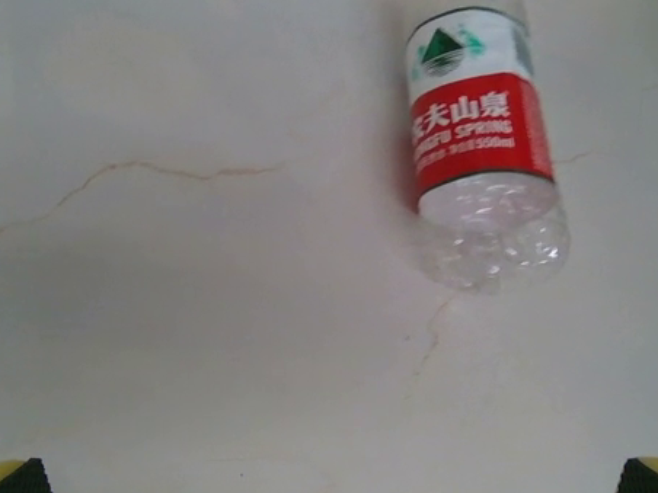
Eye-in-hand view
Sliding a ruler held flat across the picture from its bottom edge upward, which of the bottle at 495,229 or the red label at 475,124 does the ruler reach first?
the bottle
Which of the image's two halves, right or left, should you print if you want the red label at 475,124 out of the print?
left
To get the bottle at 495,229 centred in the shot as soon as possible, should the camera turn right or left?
right
